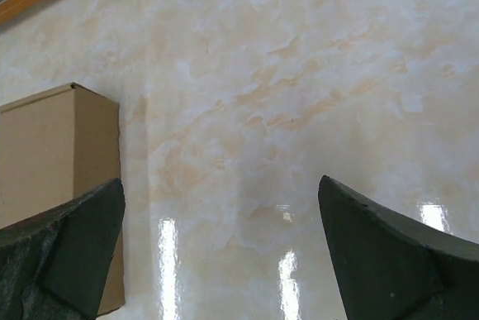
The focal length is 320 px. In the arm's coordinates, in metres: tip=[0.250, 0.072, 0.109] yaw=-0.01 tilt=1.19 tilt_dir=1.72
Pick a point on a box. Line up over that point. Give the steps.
Box: pixel (57, 137)
Where the gripper would land: (274, 203)
Offset right in the picture: about -0.161 m
Offset up in the picture: about 0.052 m
Picture right, in the arm's axes = (cos(yaw), sin(yaw)) = (cos(-0.01), sin(-0.01)) = (1.000, -0.010)
Picture up, in the arm's axes = (-sin(yaw), cos(yaw)) = (0.010, 1.000)
Move = offset right * picture right + offset up * picture up = -0.161 * (1.000, -0.010) + 0.052 * (0.010, 1.000) = (-0.160, 0.054) m
Goal = tip + move = (0.250, 0.072) + (-0.160, 0.054) = (0.090, 0.126) m
Distance to move = sqrt((-0.160)^2 + 0.054^2) = 0.169 m
Lined up already (within 0.02 m)? 0.169 >= 0.02, so no
